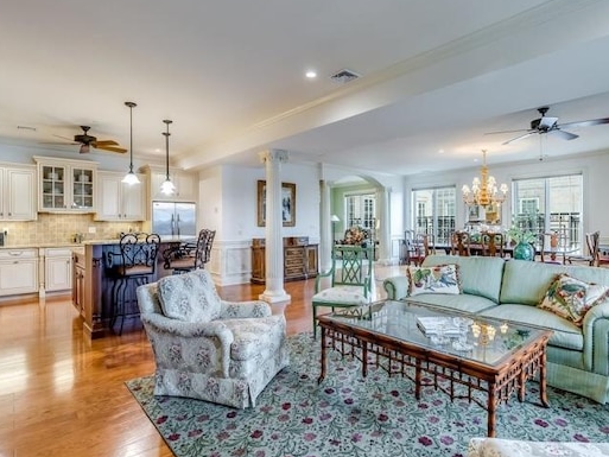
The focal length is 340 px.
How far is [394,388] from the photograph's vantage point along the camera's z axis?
105 inches

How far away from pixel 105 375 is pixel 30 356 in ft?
3.52

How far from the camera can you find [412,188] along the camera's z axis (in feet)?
35.9

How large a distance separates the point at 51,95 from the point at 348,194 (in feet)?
33.9

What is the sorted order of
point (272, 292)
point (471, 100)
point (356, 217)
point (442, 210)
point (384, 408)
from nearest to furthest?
point (384, 408)
point (471, 100)
point (272, 292)
point (442, 210)
point (356, 217)

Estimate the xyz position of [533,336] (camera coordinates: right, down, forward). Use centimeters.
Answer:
(158, 74, 229)

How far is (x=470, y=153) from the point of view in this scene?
747 cm

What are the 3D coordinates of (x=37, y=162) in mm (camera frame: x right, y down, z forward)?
(-4880, -1222, 6566)

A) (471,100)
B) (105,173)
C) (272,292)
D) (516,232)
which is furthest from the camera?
(105,173)

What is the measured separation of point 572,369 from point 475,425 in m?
0.98

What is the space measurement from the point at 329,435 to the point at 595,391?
1.93 m

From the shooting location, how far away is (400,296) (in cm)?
372

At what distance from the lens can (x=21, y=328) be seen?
4.56 meters

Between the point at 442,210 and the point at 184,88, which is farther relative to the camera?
the point at 442,210

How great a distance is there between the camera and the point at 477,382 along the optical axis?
2.59 meters

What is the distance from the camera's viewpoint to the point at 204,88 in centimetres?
414

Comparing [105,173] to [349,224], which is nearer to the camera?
[105,173]

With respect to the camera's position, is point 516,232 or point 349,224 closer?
point 516,232

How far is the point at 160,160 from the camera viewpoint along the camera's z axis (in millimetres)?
8261

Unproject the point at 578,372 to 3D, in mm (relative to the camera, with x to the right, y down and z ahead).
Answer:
(2026, 1058, 2449)

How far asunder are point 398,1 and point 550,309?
2.78m

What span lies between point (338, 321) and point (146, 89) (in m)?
3.52

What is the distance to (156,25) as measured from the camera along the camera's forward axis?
2881 mm
